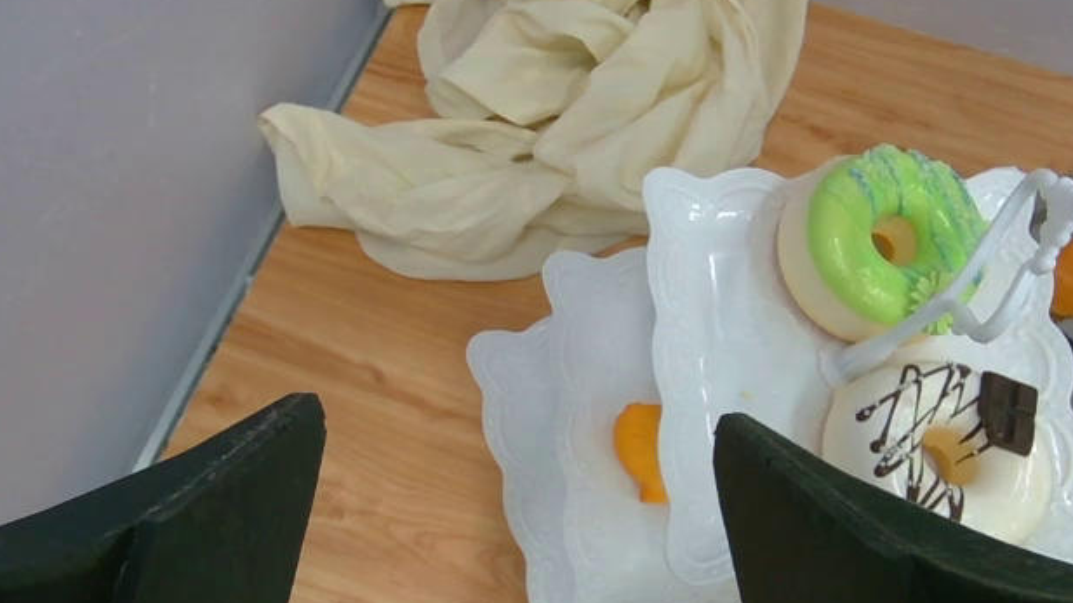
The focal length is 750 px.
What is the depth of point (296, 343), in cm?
52.6
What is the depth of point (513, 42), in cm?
53.4
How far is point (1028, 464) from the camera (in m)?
0.224
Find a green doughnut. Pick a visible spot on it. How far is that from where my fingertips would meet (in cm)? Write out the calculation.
Where the fingertips would meet: at (517, 422), depth ≈ 14.9 cm
Green doughnut: at (884, 186), depth ≈ 24.6 cm
Forward = object depth − fingertip depth = 24.6 − 14.9 = 9.7 cm
Right of the fingertips ≈ 12.0 cm
Down from the fingertips ≈ -6.5 cm
Distance = √(forward² + right² + down²) = √(9.7² + 12.0² + (-6.5)²) = 16.7 cm
